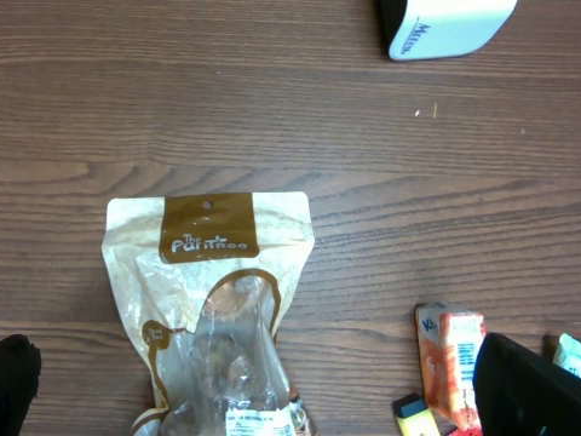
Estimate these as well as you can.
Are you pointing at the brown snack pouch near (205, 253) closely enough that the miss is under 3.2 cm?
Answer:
no
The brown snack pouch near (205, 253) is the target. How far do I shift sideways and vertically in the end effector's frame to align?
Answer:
Go 1.1 in left and 2.8 in down.
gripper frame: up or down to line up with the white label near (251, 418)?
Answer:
The gripper should go down.
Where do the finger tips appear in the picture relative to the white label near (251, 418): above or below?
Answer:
The finger tips appear above the white label near (251, 418) in the picture.
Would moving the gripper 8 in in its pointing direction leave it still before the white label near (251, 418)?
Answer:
no
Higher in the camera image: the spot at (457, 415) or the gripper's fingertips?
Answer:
The gripper's fingertips are higher in the camera image.
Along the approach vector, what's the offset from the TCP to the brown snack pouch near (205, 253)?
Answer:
Something like 6.5 in.
